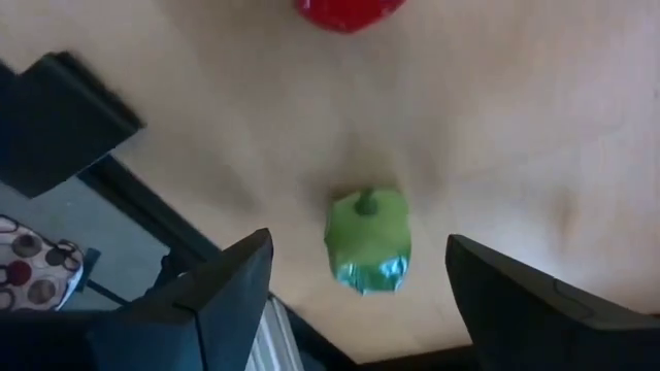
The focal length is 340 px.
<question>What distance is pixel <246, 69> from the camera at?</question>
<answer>8.3 cm</answer>
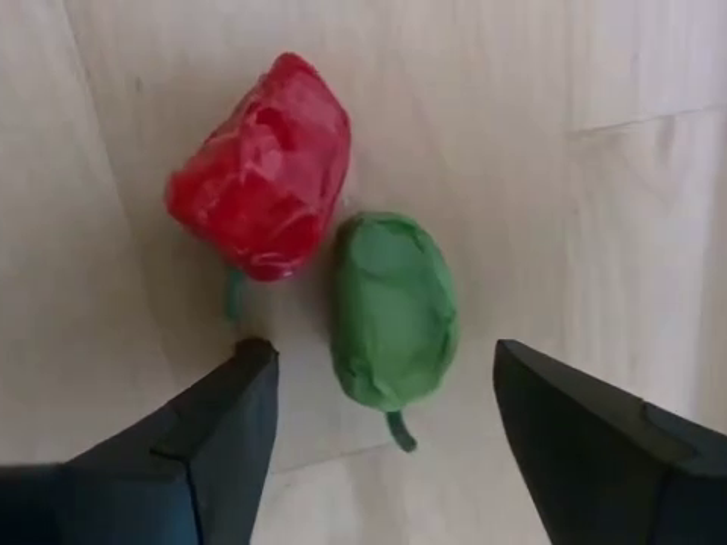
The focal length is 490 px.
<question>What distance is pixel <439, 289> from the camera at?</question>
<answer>9.0 cm</answer>
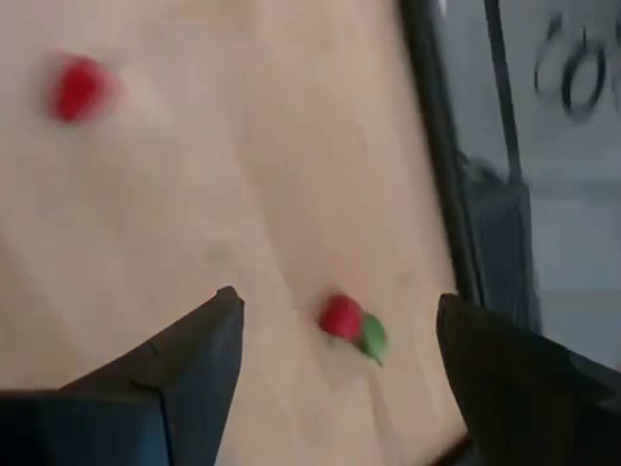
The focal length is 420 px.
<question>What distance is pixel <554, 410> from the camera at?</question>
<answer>6.5 cm</answer>
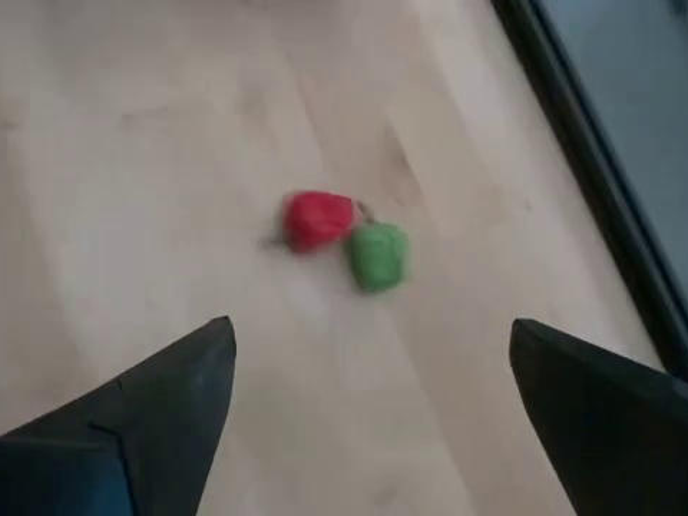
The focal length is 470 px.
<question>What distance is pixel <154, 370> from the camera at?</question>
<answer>7.4 cm</answer>
